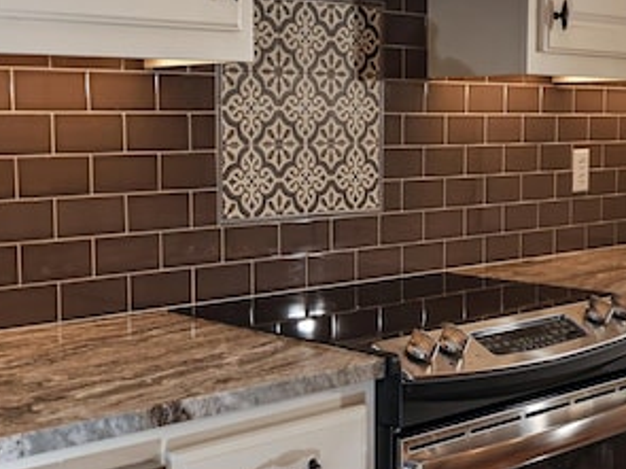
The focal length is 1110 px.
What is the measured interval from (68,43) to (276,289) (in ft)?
2.81

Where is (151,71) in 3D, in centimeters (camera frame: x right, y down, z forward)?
(-31, -31, 215)

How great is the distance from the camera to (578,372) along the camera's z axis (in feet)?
6.65

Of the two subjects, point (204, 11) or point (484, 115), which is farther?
point (484, 115)

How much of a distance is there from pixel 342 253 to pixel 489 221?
20.4 inches

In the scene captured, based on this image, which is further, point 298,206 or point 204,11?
point 298,206

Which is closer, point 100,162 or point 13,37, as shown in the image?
point 13,37

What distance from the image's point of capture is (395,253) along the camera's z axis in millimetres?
2637

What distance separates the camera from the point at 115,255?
2.12 m

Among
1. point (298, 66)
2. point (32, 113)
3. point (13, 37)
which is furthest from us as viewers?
point (298, 66)

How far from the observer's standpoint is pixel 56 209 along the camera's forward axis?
203 centimetres

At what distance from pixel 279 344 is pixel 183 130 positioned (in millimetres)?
571

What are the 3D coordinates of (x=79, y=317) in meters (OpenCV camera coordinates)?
(-0.44, 0.16, 2.08)

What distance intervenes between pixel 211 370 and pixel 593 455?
0.87 meters

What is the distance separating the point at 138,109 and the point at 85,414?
2.86ft

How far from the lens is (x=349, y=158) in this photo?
2.51 meters

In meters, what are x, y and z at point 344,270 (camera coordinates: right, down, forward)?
(0.07, 0.08, 2.53)

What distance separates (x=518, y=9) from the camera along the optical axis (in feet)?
8.05

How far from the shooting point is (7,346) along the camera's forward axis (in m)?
1.84

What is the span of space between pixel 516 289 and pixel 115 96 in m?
0.96

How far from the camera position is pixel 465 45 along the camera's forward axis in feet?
8.39

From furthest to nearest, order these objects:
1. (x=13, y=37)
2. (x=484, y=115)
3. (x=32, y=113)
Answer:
(x=484, y=115) > (x=32, y=113) > (x=13, y=37)

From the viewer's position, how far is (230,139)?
2277mm
